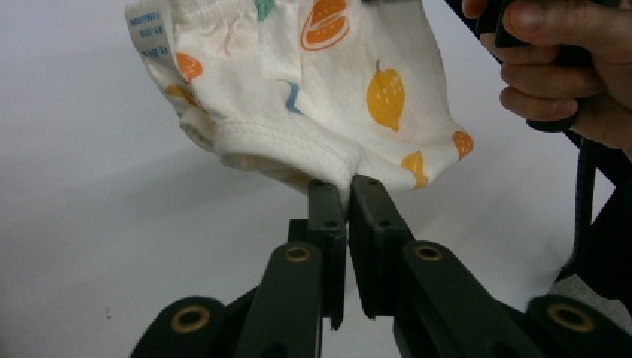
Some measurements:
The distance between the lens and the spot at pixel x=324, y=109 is 13.0 centimeters.
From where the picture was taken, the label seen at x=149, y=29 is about 9.0 centimeters away.
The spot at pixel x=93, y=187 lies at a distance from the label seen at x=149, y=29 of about 15.8 centimeters.
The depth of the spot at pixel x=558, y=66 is 18.3 centimeters.
